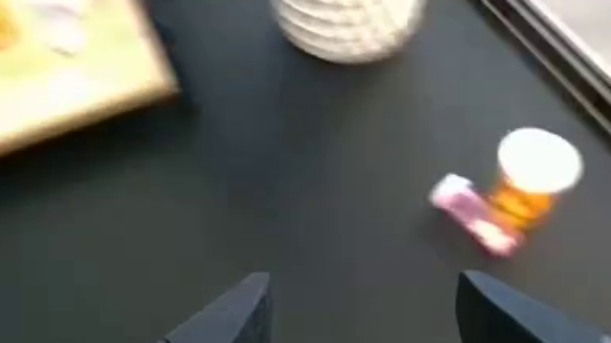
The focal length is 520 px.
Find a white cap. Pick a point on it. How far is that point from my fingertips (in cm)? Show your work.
Where the fingertips would meet: pixel (378, 302), depth ≈ 10.9 cm
White cap: pixel (539, 157), depth ≈ 33.6 cm
Forward = object depth - fingertip depth = 33.6 - 10.9 = 22.7 cm
Right of the fingertips ≈ 12.6 cm
Down from the fingertips ≈ -5.4 cm
Total distance = sqrt(forward^2 + right^2 + down^2) = sqrt(22.7^2 + 12.6^2 + (-5.4)^2) = 26.5 cm
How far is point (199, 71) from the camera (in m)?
0.481
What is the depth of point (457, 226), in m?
0.386
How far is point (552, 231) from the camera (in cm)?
37.9
